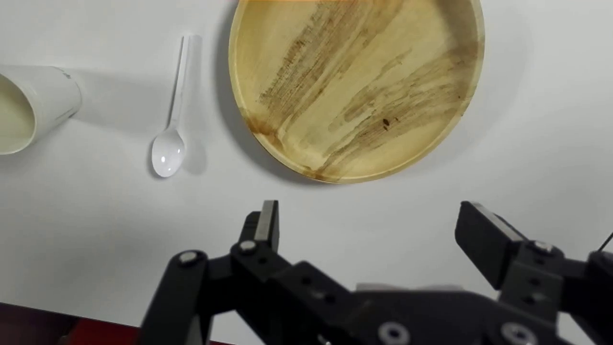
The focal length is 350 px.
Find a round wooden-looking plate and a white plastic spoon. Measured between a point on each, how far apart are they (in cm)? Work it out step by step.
Round wooden-looking plate: pixel (364, 86), depth: about 37.9 cm
White plastic spoon: pixel (168, 153), depth: about 42.5 cm
Offset in the image plane: about 24.0 cm
Depth offset = 42.5 - 37.9 = 4.6 cm
Total distance = sqrt(offset in the image plane^2 + depth offset^2) = sqrt(24.0^2 + 4.6^2) = 24.4 cm
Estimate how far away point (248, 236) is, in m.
0.13
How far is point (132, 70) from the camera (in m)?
0.38
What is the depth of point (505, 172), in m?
0.48
